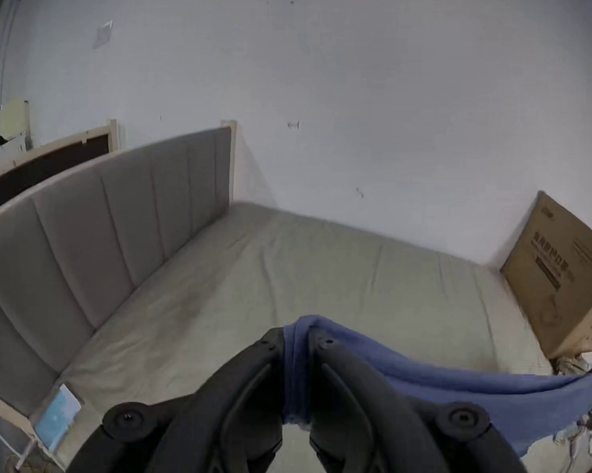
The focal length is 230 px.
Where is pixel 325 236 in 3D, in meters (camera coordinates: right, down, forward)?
(0.117, -0.001, 0.901)

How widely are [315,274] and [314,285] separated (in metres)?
0.05

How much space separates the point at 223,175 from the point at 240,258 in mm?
392

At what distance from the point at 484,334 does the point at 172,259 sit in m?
1.07

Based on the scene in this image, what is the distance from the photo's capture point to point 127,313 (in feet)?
1.48

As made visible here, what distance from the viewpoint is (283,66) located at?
731 mm

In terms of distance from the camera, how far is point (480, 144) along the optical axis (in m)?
0.69

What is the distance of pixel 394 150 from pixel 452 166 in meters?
0.27

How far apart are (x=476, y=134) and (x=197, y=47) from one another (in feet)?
4.15

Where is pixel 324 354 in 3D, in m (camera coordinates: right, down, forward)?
(0.011, 0.047, 0.082)

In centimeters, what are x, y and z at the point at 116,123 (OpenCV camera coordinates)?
(-107.6, -67.9, 96.2)

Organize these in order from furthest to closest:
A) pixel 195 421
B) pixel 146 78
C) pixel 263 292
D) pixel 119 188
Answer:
pixel 146 78, pixel 263 292, pixel 119 188, pixel 195 421

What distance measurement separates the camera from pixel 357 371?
0.07m

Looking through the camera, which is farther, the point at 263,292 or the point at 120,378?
the point at 263,292

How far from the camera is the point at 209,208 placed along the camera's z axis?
84.2 centimetres

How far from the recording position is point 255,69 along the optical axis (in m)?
0.76

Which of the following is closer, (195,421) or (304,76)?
(195,421)

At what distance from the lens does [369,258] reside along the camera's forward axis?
82.0cm

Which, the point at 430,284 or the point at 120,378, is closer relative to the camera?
the point at 120,378

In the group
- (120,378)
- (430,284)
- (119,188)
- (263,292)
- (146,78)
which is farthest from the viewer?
(146,78)

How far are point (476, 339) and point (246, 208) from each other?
104.8 centimetres

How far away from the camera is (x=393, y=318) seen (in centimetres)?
58.1

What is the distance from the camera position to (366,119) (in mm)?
779
